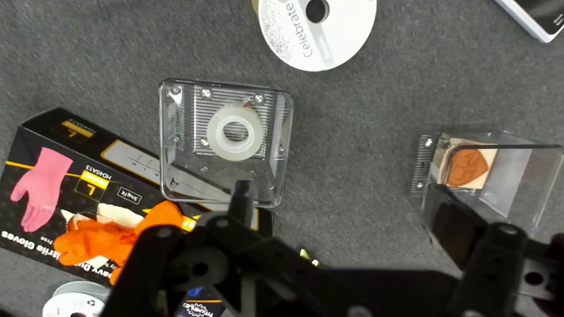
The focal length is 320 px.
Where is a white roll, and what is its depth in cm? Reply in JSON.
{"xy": [235, 151], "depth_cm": 32.2}
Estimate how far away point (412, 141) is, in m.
0.346
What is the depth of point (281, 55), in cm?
28.8
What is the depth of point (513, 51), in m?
0.316
